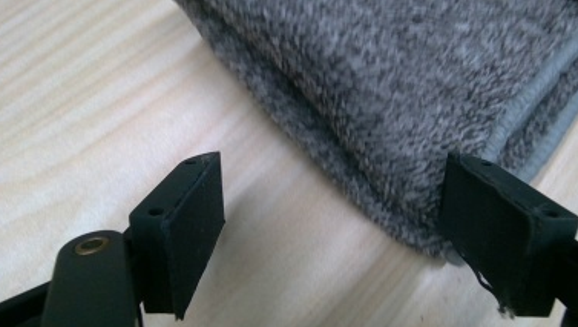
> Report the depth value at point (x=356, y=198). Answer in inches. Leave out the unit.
4.3
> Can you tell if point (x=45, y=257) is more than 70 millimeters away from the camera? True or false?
true
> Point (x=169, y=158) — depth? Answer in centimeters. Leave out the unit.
11.9
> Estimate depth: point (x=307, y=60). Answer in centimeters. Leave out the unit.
9.8
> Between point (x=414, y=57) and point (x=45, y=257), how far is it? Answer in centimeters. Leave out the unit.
13.5
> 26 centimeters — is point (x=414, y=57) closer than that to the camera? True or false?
true
